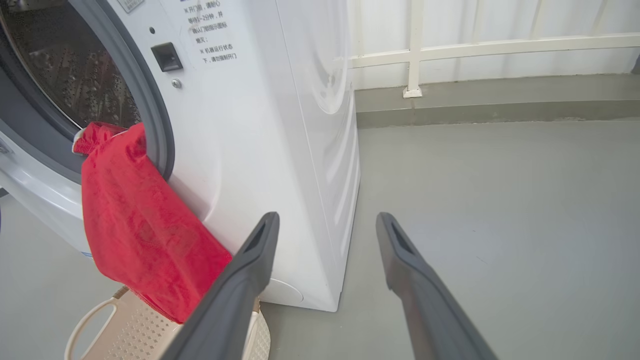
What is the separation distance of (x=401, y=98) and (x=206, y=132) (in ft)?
2.717

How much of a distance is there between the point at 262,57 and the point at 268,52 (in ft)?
0.033

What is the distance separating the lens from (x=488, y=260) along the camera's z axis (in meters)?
0.465

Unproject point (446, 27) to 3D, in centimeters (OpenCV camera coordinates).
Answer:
(42.4, -52.2, 79.6)

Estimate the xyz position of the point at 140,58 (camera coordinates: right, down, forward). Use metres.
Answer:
(-0.157, -0.109, 0.207)

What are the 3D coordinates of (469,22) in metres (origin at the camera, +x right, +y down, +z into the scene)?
(0.493, -0.527, 0.776)

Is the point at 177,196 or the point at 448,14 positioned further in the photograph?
the point at 448,14

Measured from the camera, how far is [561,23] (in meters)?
0.718

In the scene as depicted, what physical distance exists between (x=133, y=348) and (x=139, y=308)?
0.067 meters

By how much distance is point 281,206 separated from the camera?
0.866 feet

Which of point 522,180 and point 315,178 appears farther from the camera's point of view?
point 522,180

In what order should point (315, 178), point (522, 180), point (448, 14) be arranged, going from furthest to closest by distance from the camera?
1. point (448, 14)
2. point (522, 180)
3. point (315, 178)

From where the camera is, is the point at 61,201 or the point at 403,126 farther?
the point at 403,126

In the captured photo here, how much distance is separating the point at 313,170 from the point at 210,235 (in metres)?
0.167

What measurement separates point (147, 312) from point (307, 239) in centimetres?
37.3

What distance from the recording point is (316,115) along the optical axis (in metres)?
0.288

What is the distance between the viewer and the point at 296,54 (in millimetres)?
224

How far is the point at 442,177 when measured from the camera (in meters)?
0.666

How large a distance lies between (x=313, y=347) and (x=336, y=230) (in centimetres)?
19.8

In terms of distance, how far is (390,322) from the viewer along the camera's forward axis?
413 millimetres

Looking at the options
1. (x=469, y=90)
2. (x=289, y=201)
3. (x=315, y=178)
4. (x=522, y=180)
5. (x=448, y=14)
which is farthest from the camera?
(x=469, y=90)

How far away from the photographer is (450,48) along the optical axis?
79.6 centimetres

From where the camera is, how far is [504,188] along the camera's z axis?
59.7cm
